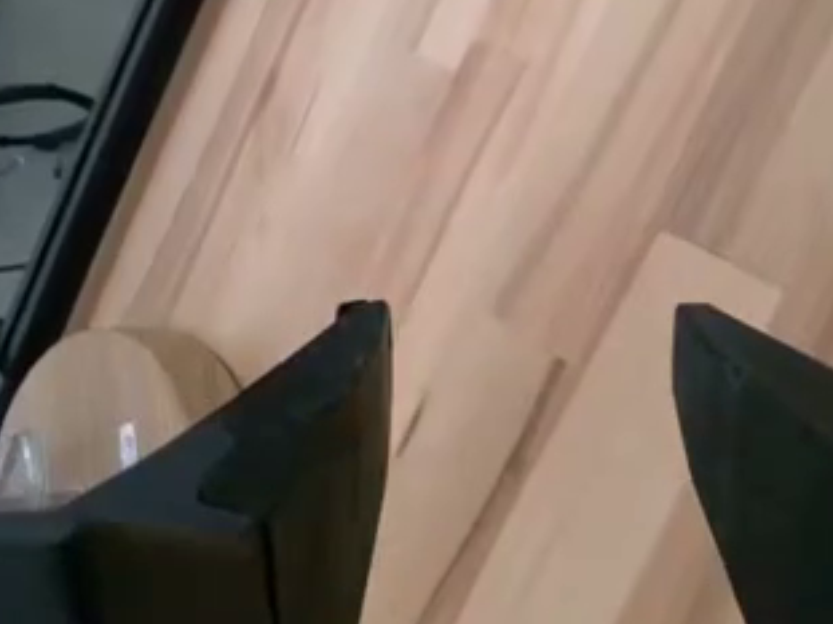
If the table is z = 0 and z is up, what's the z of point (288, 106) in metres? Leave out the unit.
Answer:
0.000
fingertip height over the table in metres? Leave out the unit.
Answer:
0.157
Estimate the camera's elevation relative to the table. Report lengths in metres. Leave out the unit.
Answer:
0.255
